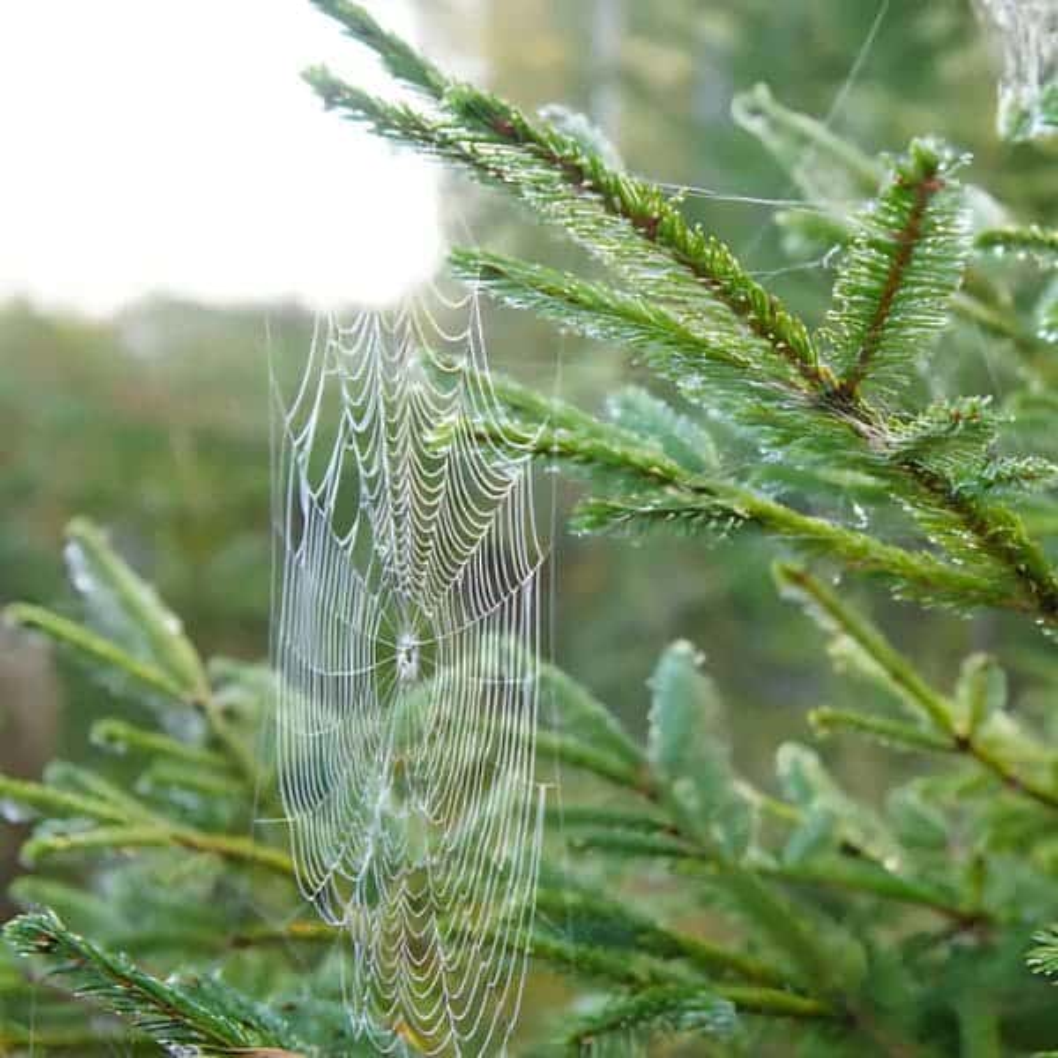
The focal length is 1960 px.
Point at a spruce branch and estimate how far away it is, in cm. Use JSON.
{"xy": [642, 933], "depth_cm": 61.4}
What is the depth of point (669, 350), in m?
0.471
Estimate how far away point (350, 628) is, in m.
0.796
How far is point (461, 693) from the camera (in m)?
0.807
